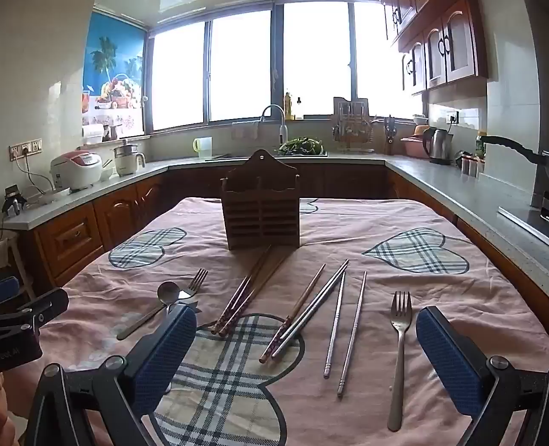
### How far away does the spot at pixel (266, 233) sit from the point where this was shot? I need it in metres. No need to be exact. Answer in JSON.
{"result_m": 0.50}

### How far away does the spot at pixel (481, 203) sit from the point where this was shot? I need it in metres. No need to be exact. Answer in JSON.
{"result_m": 0.55}

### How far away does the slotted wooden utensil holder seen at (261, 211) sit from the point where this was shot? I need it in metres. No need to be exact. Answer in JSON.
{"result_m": 0.48}

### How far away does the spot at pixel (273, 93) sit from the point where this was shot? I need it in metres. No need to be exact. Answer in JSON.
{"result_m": 2.08}

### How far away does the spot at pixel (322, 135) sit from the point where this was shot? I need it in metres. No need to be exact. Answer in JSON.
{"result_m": 1.94}

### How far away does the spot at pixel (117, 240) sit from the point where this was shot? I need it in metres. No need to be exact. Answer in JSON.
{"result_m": 1.24}

